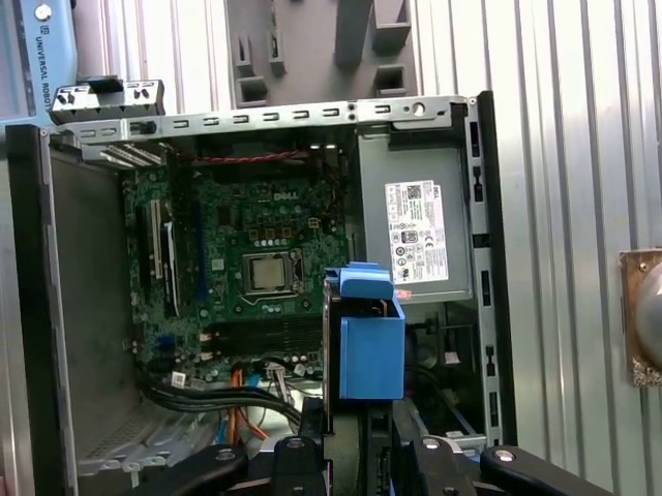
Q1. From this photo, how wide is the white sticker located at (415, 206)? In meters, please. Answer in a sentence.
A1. The white sticker located at (415, 206) is approximately 0.04 meters in width.

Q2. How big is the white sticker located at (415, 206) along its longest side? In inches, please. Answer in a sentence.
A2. Judging from the image, the white sticker located at (415, 206) is about 3 inches long.

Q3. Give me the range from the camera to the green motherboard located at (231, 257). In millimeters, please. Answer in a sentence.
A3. Relative to the camera, the green motherboard located at (231, 257) sits at a depth of 453 millimeters.

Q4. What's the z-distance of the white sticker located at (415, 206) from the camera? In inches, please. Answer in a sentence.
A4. In camera coordinates, the white sticker located at (415, 206) has a depth of 12 inches.

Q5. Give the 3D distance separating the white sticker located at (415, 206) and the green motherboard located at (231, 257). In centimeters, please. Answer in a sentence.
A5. The straight-line distance between the white sticker located at (415, 206) and the green motherboard located at (231, 257) is 23 centimeters.

